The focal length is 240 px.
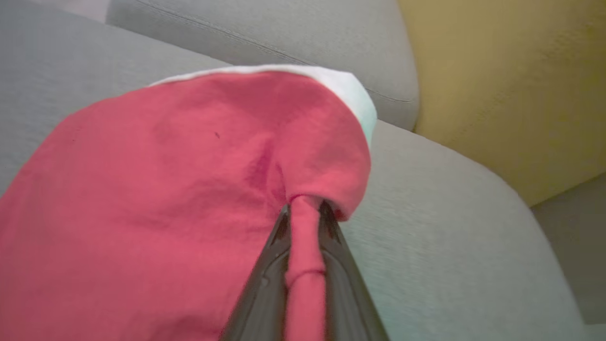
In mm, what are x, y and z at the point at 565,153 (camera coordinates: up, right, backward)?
(29, 420, -363)

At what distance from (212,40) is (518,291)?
47.8 centimetres

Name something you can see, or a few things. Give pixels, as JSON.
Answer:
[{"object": "cloth", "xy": [153, 191]}]

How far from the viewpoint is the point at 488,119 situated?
0.37 m

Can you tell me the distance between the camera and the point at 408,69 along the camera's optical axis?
479 mm

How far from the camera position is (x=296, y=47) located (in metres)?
0.38

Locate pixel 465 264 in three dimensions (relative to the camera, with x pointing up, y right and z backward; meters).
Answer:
(-0.077, 0.134, -0.187)

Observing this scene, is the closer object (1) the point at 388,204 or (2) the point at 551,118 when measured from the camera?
(1) the point at 388,204

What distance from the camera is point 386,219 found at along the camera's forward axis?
0.609 ft

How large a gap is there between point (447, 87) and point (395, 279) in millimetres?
404

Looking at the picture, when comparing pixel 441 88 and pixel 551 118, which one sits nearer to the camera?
pixel 551 118

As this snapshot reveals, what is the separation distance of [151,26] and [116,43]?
0.19 meters

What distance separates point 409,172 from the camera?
23.9 cm

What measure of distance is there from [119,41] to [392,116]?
0.39m

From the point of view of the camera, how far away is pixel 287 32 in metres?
0.39

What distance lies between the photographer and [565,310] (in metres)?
0.21

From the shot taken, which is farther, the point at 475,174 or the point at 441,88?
the point at 441,88

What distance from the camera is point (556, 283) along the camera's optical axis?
9.00 inches
